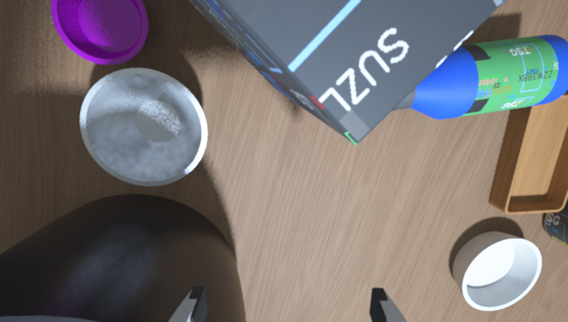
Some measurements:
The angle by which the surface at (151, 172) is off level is 63°.
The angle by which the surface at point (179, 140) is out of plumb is 44°.
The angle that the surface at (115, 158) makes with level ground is 64°.
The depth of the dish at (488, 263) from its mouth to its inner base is 1 inch.
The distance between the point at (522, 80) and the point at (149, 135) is 11 inches.
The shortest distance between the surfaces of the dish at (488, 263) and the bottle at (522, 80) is 5 inches.
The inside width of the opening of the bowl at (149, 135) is 3 inches.
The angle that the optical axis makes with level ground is 70°.
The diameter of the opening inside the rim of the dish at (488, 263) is 3 inches.
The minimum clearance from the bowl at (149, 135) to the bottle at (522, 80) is 6 inches.
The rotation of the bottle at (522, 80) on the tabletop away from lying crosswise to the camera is 7°.
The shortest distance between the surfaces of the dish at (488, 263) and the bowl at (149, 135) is 11 inches.
